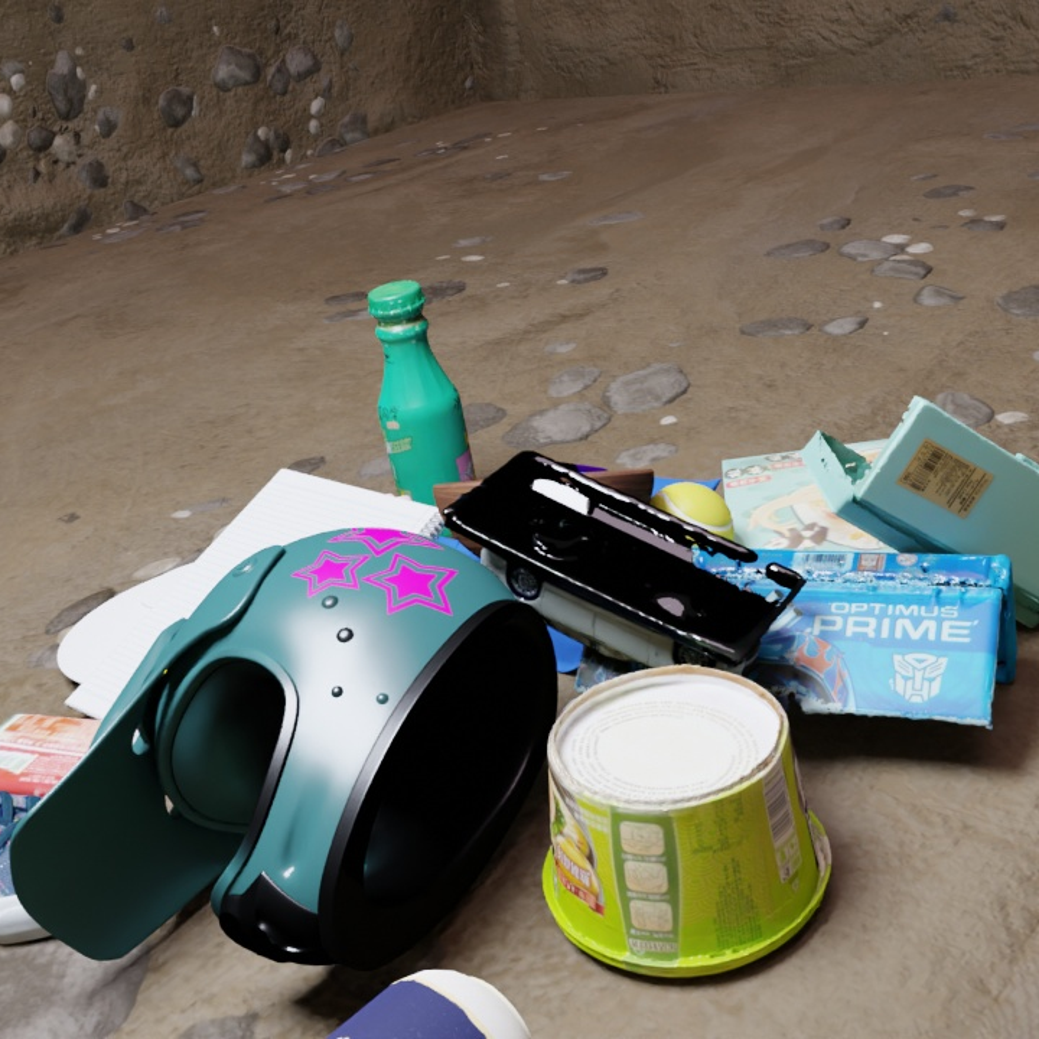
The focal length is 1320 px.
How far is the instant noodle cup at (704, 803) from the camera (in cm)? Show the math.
Edges: (686, 665), (686, 978)
True size: about 15.6 cm
Size in pixels = 978 - 665 = 313 px
Depth = focal length * true size / size in pixels = 1320 * 15.6 / 313 = 65.8 cm
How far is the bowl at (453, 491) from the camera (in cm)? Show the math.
Edges: (436, 505), (653, 487)
True size: about 14.5 cm
Size in pixels = sqrt((653 - 436)^2 + (505 - 487)^2) = 218 px
Depth = focal length * true size / size in pixels = 1320 * 14.5 / 218 = 87.8 cm
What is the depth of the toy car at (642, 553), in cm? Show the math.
Edges: (441, 507), (756, 651)
True size: about 19.8 cm
Size in pixels = sqrt((756 - 441)^2 + (651 - 507)^2) = 346 px
Depth = focal length * true size / size in pixels = 1320 * 19.8 / 346 = 75.5 cm
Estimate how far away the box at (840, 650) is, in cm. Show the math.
Edges: (700, 561), (1011, 570)
True size: about 18.5 cm
Size in pixels = sqrt((1011 - 700)^2 + (570 - 561)^2) = 311 px
Depth = focal length * true size / size in pixels = 1320 * 18.5 / 311 = 78.5 cm
